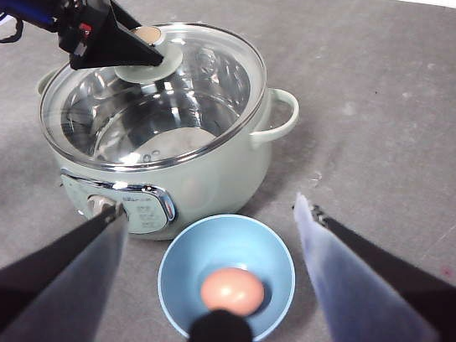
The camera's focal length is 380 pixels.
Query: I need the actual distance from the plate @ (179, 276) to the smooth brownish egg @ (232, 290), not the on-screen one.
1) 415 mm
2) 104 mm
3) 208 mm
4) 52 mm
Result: 4
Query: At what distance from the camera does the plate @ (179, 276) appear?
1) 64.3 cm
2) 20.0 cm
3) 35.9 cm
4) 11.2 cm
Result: 3
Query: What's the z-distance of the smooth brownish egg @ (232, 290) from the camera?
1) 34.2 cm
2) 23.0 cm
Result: 1
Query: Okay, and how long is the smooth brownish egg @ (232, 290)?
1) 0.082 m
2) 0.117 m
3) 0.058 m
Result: 3
